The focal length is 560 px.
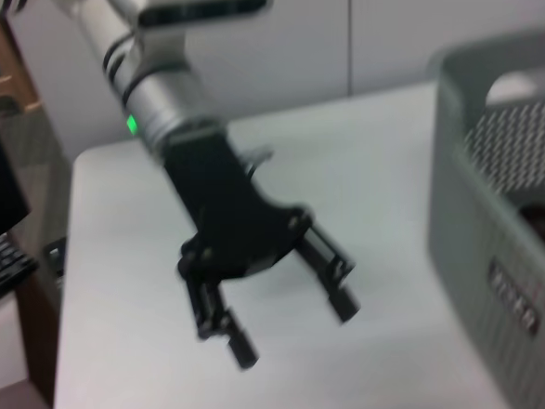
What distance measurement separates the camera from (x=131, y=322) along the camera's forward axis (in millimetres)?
500

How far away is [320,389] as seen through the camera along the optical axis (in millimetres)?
429

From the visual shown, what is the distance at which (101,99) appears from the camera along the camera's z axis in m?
0.714

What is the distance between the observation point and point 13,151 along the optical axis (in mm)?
2040

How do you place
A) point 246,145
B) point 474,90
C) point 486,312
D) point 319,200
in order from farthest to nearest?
point 246,145 → point 319,200 → point 474,90 → point 486,312

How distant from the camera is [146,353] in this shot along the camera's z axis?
0.473m

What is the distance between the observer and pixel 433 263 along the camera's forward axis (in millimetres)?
491

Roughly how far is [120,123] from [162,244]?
241mm

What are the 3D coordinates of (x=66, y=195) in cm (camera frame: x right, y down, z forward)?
(-66.2, -2.8, 181.7)

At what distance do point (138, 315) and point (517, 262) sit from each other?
321 millimetres

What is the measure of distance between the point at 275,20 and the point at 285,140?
0.471 ft

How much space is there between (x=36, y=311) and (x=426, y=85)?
2.117 ft

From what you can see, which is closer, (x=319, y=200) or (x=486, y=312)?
(x=486, y=312)

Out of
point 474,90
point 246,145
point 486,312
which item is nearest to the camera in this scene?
point 486,312

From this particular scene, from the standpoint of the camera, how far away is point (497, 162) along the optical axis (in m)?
0.512

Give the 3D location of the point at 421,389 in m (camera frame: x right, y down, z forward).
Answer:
(0.111, 0.138, 0.420)

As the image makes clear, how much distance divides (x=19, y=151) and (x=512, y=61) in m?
1.931

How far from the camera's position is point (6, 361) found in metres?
0.726

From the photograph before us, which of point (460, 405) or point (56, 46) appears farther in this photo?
point (56, 46)

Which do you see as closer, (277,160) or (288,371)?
(288,371)

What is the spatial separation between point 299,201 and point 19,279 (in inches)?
18.26

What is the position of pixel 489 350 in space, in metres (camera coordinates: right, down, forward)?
(0.156, 0.105, 0.406)

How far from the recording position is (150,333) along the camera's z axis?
48.8cm
